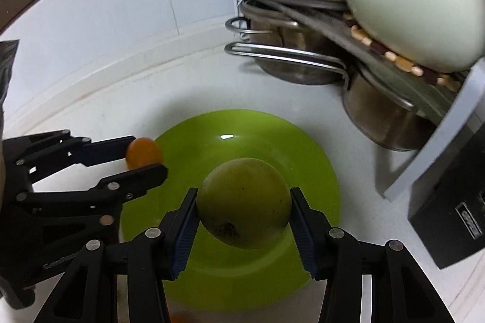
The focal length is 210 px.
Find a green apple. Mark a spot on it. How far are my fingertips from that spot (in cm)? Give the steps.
Where the fingertips would meet: pixel (246, 193), depth: about 12.9 cm
Green apple: pixel (244, 198), depth: about 8.9 cm
Forward = object depth - fingertip depth = 8.9 - 12.9 = -4.0 cm
Right of the fingertips: about -0.1 cm
Down from the fingertips: about -0.9 cm
Straight-line distance = sqrt(forward^2 + right^2 + down^2) = sqrt((-4.0)^2 + (-0.1)^2 + (-0.9)^2) = 4.1 cm
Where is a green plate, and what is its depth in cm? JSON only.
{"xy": [223, 278], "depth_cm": 15.2}
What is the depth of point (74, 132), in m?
0.30
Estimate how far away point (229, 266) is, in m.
0.16
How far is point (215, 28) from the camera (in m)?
0.39
